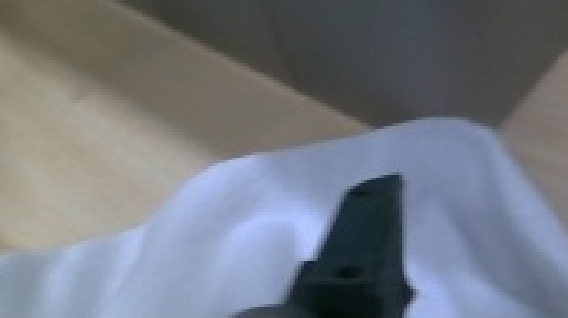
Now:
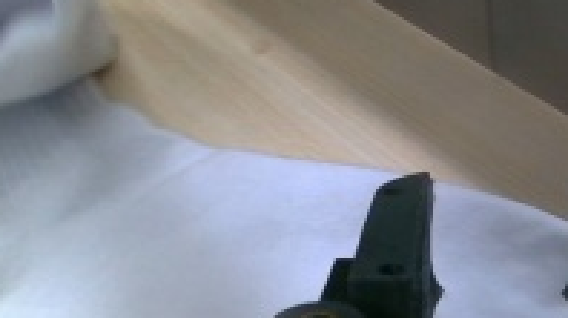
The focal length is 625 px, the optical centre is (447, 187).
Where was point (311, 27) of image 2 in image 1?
[128, 70]
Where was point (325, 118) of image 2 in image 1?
[138, 156]
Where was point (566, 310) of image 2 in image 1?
hidden
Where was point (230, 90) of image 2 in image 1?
[44, 139]
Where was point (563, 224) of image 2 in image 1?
hidden
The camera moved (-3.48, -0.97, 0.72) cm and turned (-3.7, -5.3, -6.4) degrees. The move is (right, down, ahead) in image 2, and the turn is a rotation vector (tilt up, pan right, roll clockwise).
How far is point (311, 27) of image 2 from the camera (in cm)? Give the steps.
Match in image 1: (128, 70)
Lens distortion: small
With the camera's turn undone = (128, 70) rotated by (3.7, 5.3, 6.4) degrees = (210, 2)
Parallax in x = 210 - 311 = -101 px
Pixels from centre = 210 - 447 = -237 px
Depth = (focal length × move right - pixels from centre × move ahead) / parallax = (625 × (-3.48) - (-237) × 0.72) / (-101) = (-2175 - (-170.64)) / (-101) = -2004.36 / (-101) = 19.8 cm
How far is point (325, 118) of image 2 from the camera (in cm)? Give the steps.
Match in image 1: (138, 156)
Lens distortion: small
With the camera's turn undone = (138, 156) rotated by (3.7, 5.3, 6.4) degrees = (212, 87)
Parallax in x = 212 - 325 = -113 px
Pixels from centre = 212 - 447 = -235 px
Depth = (focal length × move right - pixels from centre × move ahead) / parallax = (625 × (-3.48) - (-235) × 0.72) / (-113) = (-2175 - (-169.2)) / (-113) = -2005.8 / (-113) = 17.8 cm
